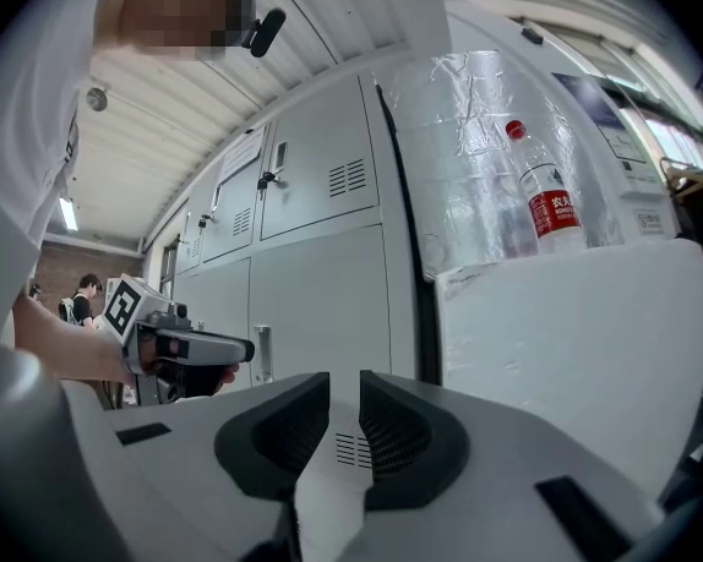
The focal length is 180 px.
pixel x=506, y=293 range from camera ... 14.5 centimeters.
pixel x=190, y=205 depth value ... 62.4 centimeters.
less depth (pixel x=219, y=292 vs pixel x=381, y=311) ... Pixel x=381, y=311.
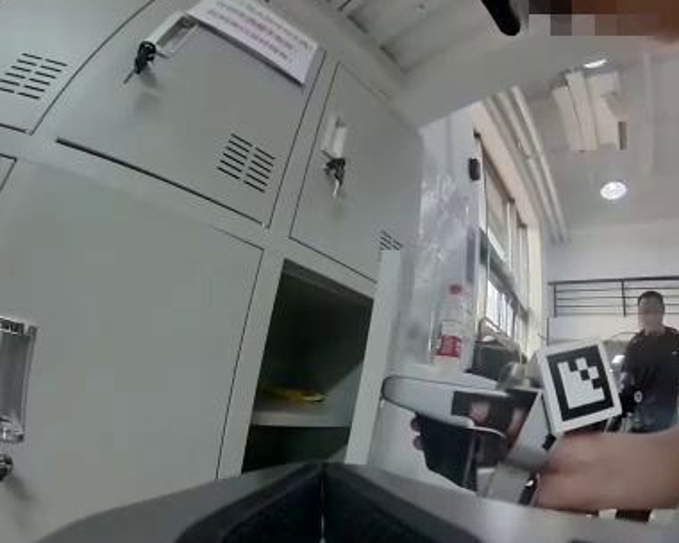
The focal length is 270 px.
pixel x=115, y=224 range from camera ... 22.0 centimeters.
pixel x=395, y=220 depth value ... 54.0 centimeters.
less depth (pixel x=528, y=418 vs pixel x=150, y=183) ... Pixel x=528, y=418.
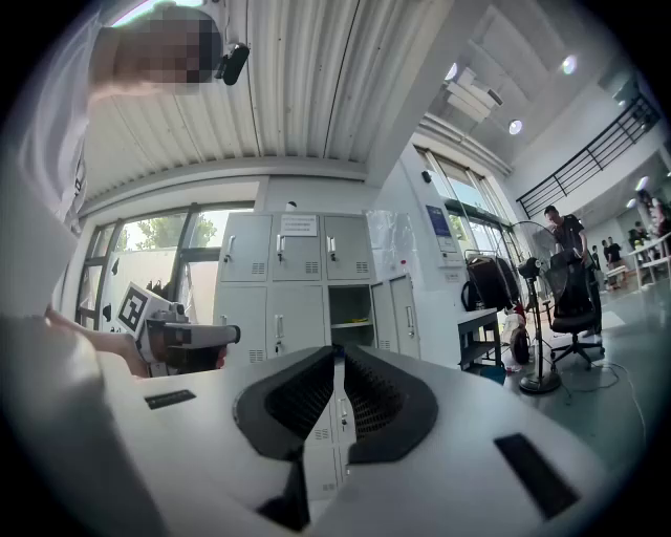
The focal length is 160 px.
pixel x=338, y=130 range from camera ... 132.2 centimeters.
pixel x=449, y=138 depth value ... 301.6 centimeters.
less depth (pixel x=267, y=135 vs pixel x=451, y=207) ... Pixel x=267, y=135.
